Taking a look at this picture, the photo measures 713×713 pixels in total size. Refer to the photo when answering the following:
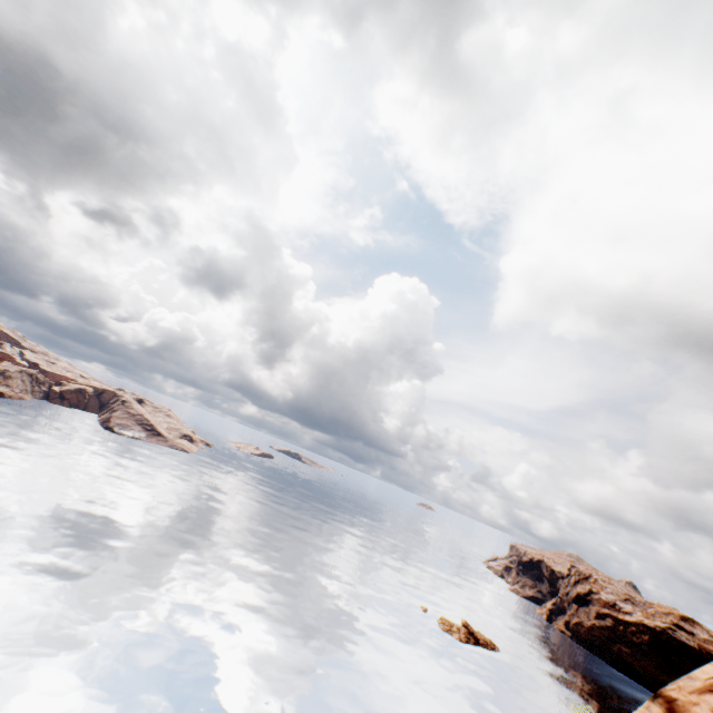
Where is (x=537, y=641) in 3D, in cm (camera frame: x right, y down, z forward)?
(3669, 5769, 7225)

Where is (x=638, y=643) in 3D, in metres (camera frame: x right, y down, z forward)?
(55.50, 56.38, 70.06)

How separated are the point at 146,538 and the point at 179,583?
11.7 meters

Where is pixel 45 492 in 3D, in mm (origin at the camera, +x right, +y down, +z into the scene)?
(-45583, 19978, 52188)

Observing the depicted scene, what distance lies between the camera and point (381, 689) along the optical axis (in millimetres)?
37500

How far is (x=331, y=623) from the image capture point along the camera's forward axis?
4706 cm

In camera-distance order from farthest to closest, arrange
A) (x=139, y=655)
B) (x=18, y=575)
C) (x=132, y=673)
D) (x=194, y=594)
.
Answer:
1. (x=194, y=594)
2. (x=18, y=575)
3. (x=139, y=655)
4. (x=132, y=673)

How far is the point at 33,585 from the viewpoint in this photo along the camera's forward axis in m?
32.7

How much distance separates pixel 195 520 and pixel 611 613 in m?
87.5

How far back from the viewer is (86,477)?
2549 inches

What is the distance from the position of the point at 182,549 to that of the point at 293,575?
58.6 feet

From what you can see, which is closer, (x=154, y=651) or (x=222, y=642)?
(x=154, y=651)

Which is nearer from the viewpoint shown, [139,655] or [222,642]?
[139,655]

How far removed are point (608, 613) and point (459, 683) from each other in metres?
53.2

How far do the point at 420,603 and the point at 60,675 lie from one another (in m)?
59.1

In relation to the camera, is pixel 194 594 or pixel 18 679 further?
pixel 194 594

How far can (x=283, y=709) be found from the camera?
97.7 ft

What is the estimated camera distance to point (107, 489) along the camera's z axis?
62.9 meters

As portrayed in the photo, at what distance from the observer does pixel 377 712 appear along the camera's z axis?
3375 centimetres

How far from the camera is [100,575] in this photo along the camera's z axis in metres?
38.0

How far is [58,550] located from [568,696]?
7184cm

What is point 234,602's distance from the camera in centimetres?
4297

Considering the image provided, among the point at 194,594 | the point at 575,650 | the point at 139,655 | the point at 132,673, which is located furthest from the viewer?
the point at 575,650
